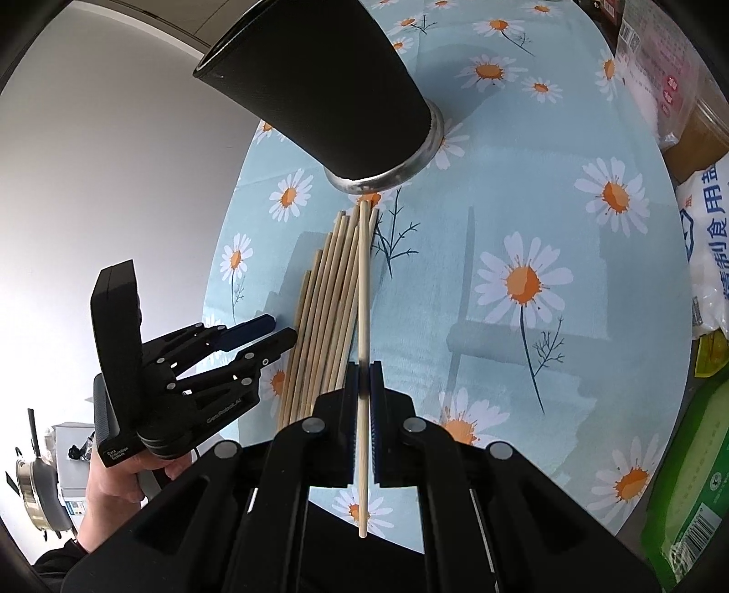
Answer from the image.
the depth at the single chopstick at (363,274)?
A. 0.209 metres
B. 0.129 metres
B
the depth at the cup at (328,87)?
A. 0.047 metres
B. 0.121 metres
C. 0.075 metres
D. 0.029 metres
B
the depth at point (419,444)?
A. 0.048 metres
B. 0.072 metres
B
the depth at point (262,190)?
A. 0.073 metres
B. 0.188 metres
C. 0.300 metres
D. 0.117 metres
C
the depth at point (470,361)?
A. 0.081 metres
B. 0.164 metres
B
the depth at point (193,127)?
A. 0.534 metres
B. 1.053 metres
B
